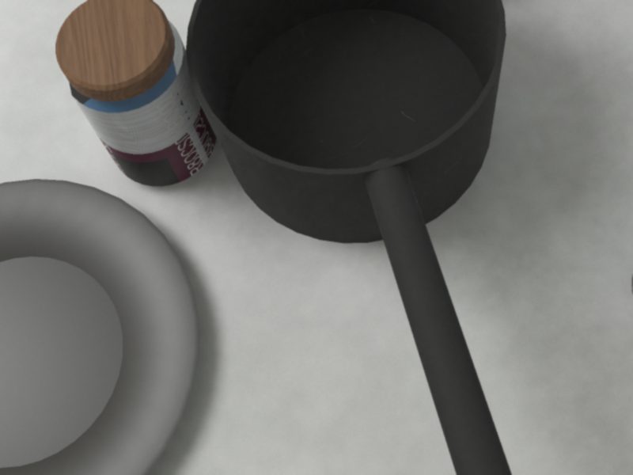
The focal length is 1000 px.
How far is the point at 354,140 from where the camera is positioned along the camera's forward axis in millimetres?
605

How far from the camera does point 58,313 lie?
58.2cm

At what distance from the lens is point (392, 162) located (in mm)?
494

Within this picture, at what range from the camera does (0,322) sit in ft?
1.917

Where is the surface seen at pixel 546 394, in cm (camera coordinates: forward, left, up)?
(53.6, -12.4, -8.4)

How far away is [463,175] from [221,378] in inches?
6.99

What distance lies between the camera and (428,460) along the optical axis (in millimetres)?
529

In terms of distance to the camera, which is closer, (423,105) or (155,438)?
(155,438)

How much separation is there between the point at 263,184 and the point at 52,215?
14.3 centimetres

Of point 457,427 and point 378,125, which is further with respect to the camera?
point 378,125

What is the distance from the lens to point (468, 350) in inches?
17.30

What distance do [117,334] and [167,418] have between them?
6.3 centimetres

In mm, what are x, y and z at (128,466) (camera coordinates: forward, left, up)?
(533, 100, -122)

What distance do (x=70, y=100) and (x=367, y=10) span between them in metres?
0.200

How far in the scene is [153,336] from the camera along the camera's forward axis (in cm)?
56.3

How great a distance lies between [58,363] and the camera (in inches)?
22.44

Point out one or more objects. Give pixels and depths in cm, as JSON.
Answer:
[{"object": "jar", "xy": [135, 89], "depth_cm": 51.4}, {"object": "pot", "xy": [358, 115], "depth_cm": 61.1}]

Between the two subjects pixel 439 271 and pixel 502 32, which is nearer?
pixel 439 271
